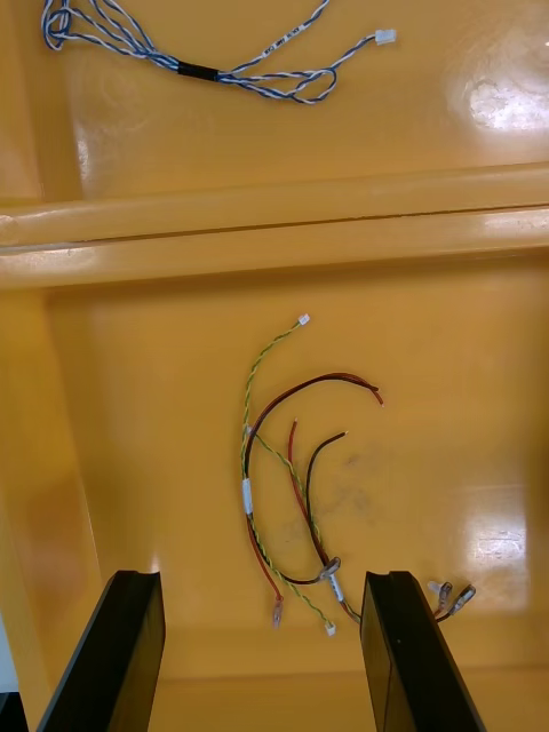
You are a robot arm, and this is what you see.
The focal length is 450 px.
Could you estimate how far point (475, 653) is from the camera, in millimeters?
294 millimeters
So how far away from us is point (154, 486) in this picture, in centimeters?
26.9 centimeters
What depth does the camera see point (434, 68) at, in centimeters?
21.4 centimeters
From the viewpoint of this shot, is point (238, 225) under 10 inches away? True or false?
True
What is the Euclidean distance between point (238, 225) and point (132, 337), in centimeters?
10.5 centimeters
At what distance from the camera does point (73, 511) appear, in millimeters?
264 millimeters
